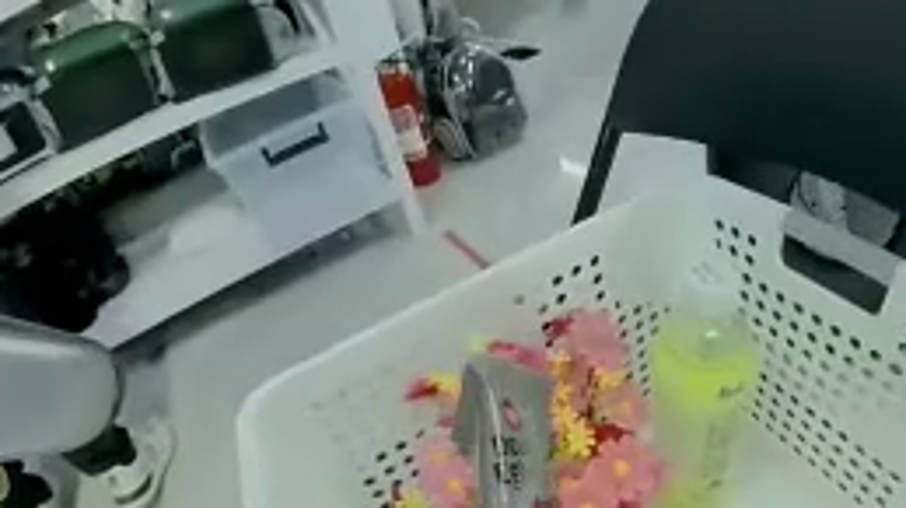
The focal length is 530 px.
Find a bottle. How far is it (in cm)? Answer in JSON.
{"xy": [701, 352], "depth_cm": 28.2}
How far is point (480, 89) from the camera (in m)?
1.788
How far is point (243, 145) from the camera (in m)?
1.215
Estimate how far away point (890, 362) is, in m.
0.268
